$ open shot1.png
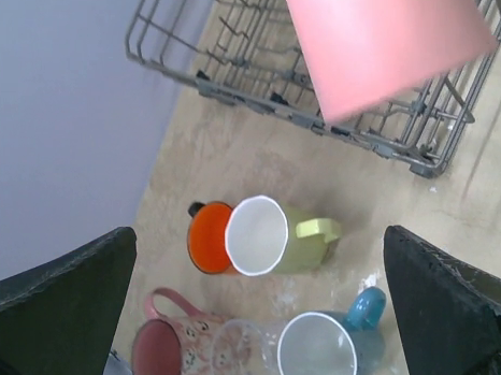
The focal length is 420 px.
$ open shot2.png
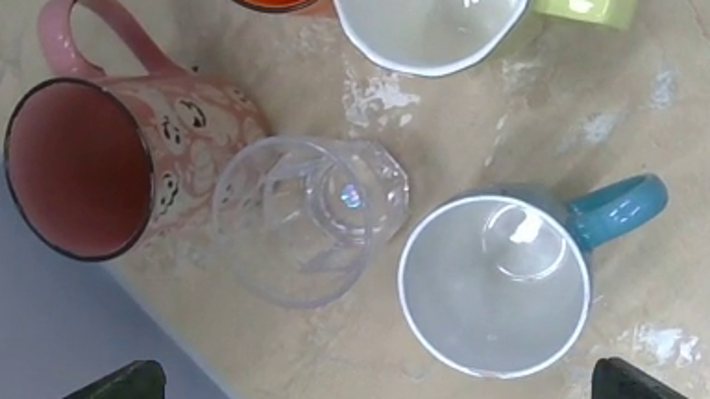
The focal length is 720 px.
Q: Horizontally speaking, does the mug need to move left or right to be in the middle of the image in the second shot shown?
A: Right
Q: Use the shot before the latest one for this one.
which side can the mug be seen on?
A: Right
